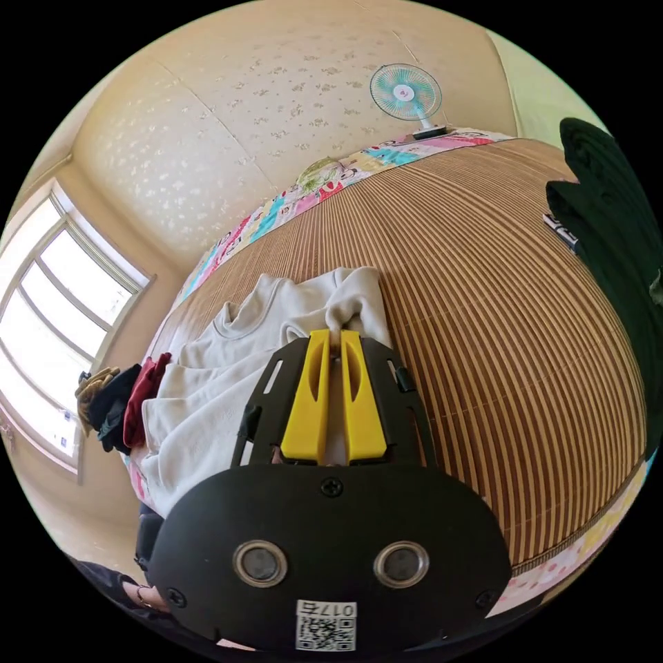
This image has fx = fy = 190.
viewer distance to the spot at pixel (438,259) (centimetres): 23.4
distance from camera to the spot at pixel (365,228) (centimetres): 37.2
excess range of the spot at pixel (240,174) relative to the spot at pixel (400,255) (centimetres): 84.1
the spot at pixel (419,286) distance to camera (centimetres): 22.9
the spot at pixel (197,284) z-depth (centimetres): 106.1
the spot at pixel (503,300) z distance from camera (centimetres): 15.8
